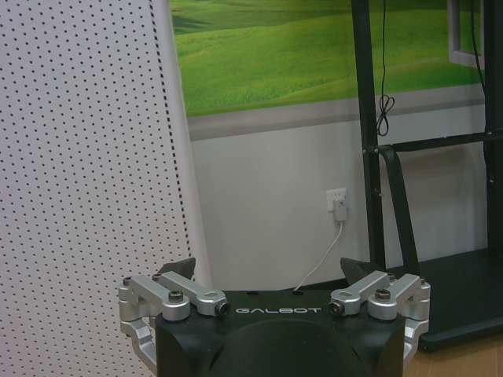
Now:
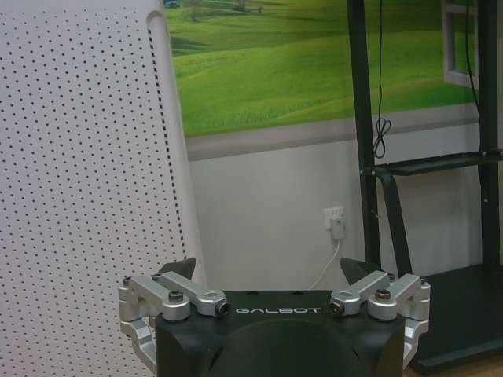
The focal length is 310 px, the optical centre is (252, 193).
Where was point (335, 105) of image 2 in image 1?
[337, 85]
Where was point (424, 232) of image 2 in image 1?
[429, 215]
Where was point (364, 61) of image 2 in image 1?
[367, 38]
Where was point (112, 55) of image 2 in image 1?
[112, 14]
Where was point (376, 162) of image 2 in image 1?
[380, 141]
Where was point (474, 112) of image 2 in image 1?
[480, 93]
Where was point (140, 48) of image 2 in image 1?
[139, 7]
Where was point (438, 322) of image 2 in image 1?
[442, 301]
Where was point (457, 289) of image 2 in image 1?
[462, 271]
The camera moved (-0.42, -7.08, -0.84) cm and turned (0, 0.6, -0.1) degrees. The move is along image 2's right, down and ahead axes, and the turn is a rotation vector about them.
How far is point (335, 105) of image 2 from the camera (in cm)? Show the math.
In image 1: (337, 85)
Lens distortion: small
Corrected for the turn = (337, 85) rotated by (0, -0.6, 0.1) degrees = (334, 85)
Shift in y = 85 - 105 = -20 px
Pixels from centre = 85 - 193 = -108 px
Depth = (focal length * move down - pixels from centre * move ahead) / shift = (310 * (-7.08) - (-108) * (-0.84)) / (-20) = (-2194.8 - 90.72) / (-20) = -2285.52 / (-20) = 114.3 cm
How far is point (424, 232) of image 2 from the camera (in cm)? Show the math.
In image 1: (429, 215)
Lens distortion: small
Corrected for the turn = (429, 215) rotated by (0, -0.6, 0.1) degrees = (425, 215)
Shift in y = 215 - 232 = -17 px
Pixels from centre = 215 - 193 = 22 px
Depth = (focal length * move down - pixels from centre * move ahead) / shift = (310 * (-7.08) - 22 * (-0.84)) / (-17) = (-2194.8 - (-18.48)) / (-17) = -2176.32 / (-17) = 128.0 cm
